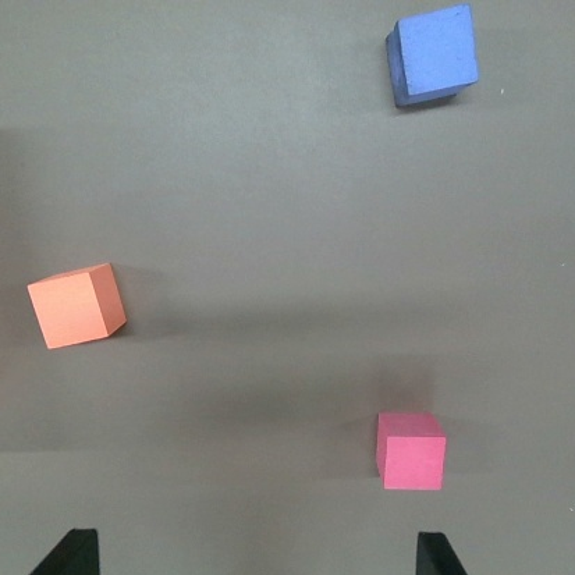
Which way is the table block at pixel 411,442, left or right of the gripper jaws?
Right.
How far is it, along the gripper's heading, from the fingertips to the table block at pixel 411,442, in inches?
14.3 inches.
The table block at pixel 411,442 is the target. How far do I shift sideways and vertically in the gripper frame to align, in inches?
Right by 4.9 inches; down by 2.8 inches.
